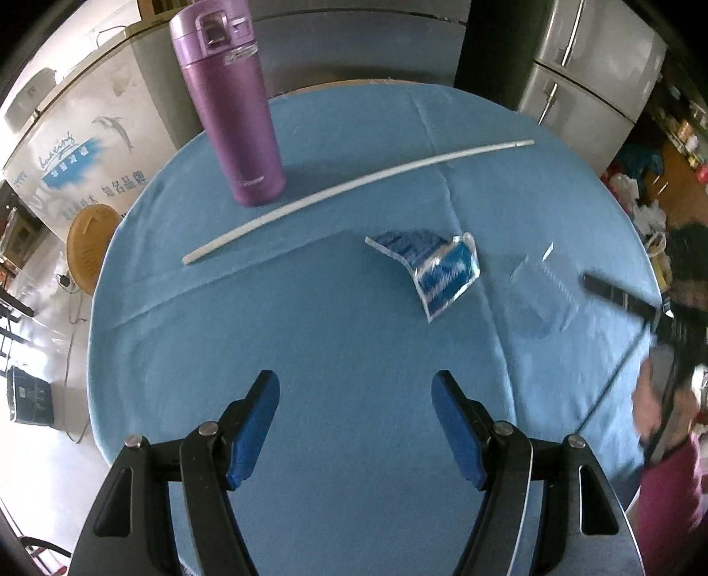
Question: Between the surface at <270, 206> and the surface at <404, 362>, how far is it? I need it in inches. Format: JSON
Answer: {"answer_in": 7.9}

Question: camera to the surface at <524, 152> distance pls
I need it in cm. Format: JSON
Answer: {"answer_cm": 32.7}

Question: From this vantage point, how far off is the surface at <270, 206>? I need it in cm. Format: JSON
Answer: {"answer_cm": 26.2}

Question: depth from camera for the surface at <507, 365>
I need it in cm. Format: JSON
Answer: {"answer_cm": 19.9}

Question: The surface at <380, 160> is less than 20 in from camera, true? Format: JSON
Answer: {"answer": true}

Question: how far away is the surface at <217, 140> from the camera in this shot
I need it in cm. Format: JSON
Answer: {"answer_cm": 18.4}

